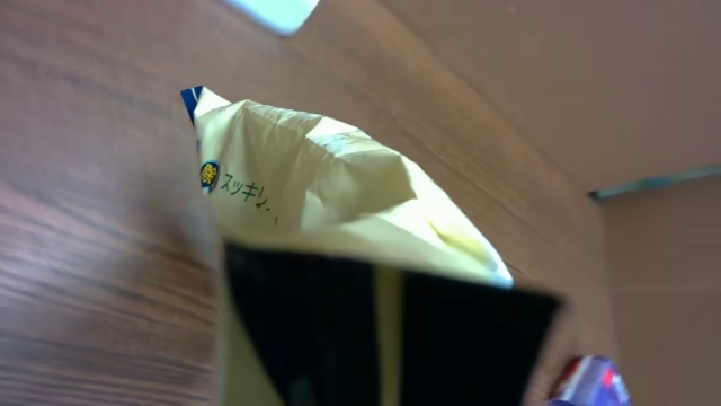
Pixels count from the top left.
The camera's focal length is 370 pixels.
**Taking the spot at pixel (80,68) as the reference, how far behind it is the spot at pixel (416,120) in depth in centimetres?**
20.6 cm

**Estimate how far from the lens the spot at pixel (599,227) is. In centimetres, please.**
72.3 cm

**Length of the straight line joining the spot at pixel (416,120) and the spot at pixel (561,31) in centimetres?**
23.4 cm

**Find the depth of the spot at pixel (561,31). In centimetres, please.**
47.7 cm

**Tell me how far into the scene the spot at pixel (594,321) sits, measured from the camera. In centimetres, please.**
60.4 cm

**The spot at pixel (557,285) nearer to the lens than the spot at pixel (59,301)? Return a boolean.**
false

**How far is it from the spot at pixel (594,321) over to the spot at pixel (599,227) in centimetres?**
21.0 cm

